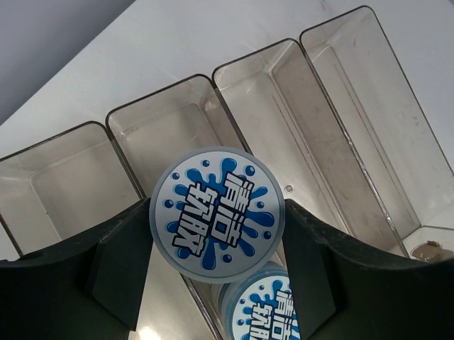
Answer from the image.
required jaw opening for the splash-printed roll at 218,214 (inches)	2.4
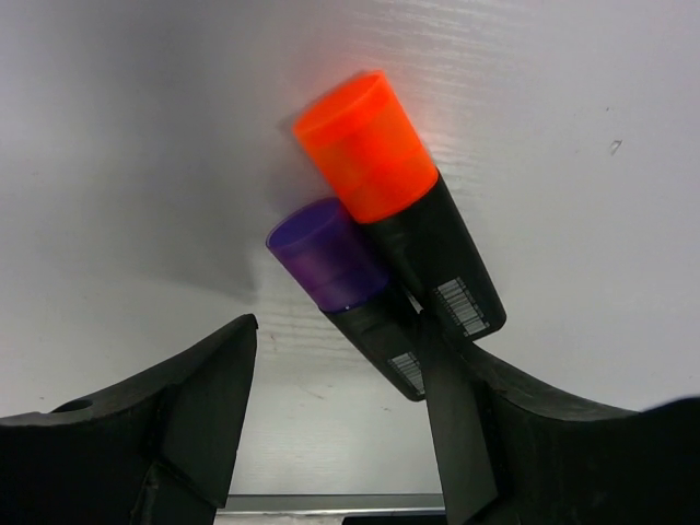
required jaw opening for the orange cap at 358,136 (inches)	1.0
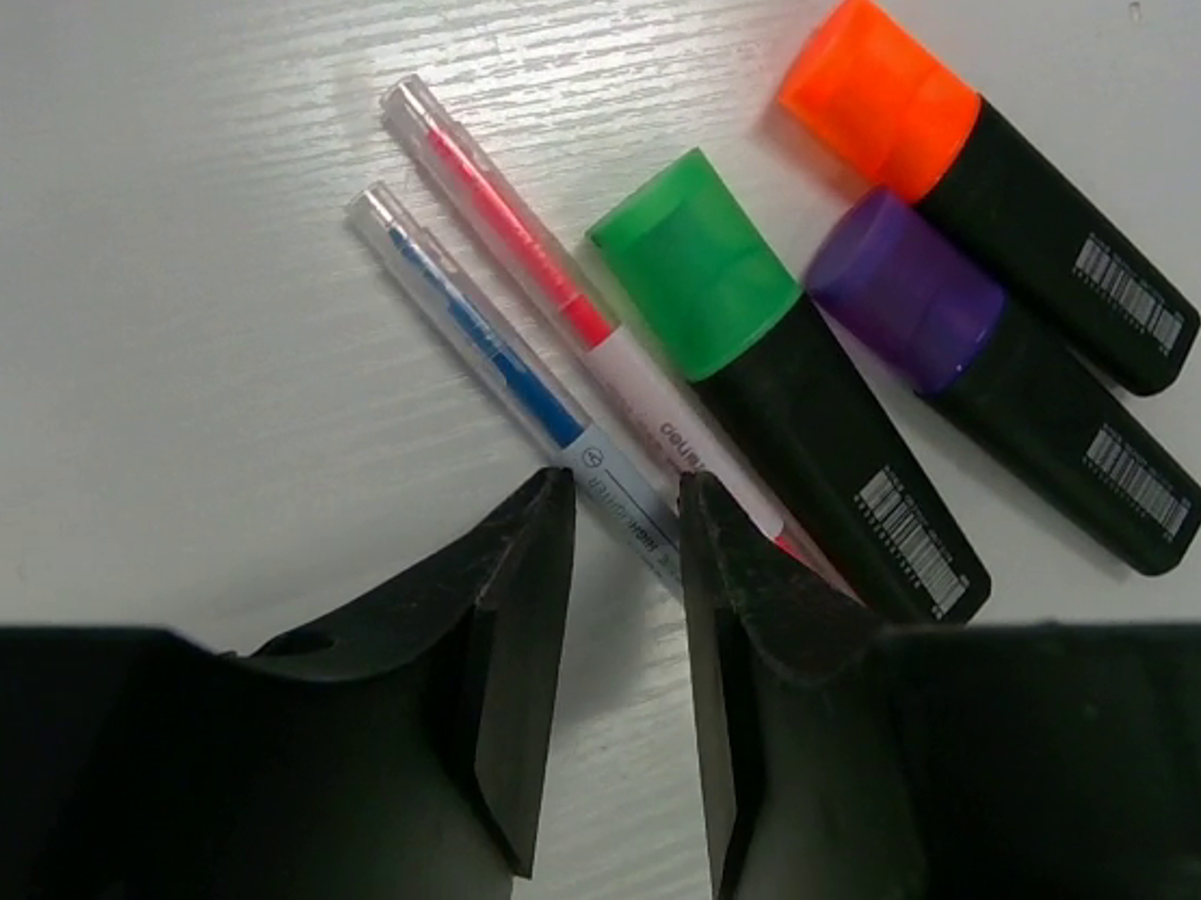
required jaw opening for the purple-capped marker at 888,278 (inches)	1.0
